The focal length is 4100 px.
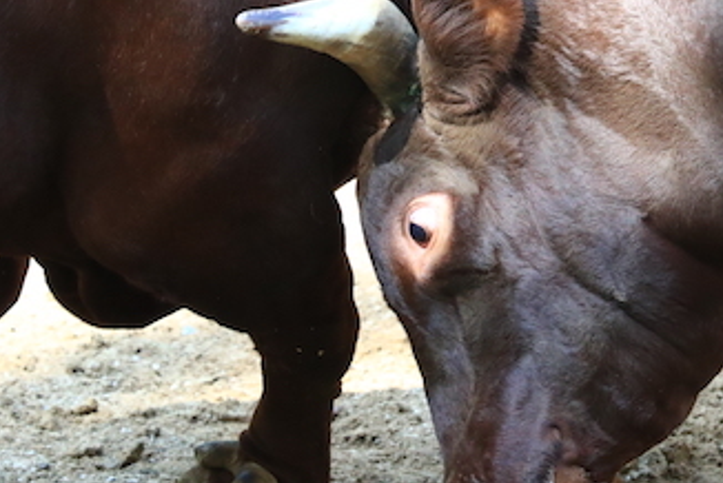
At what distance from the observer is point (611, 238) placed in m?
7.36

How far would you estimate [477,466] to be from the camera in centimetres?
760

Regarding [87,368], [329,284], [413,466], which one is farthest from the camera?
[87,368]

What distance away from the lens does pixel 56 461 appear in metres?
11.1

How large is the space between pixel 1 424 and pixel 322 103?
3.78 meters

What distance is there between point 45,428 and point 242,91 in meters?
3.93

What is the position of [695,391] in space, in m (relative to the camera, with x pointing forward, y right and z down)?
(7.71, 0.63, 0.28)

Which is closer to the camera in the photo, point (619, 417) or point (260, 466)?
point (619, 417)

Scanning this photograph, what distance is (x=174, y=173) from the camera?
26.4 feet

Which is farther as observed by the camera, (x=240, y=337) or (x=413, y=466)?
(x=240, y=337)

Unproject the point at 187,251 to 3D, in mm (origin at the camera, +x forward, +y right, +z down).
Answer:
(8272, -350, 20)

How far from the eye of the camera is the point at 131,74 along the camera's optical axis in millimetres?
7815

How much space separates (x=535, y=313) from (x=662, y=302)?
9.6 inches

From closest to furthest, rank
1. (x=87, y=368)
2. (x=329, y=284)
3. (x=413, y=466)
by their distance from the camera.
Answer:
(x=329, y=284), (x=413, y=466), (x=87, y=368)

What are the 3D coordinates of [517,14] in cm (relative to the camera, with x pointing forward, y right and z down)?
(742, 28, -41)

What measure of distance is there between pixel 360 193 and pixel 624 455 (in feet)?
2.75

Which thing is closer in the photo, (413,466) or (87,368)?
(413,466)

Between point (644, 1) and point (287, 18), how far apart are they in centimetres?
66

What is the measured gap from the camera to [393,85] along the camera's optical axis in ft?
25.7

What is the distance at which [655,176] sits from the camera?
7.23m

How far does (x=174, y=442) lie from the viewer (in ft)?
37.3

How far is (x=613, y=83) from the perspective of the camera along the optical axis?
7.26 metres

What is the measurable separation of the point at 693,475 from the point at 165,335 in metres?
3.40
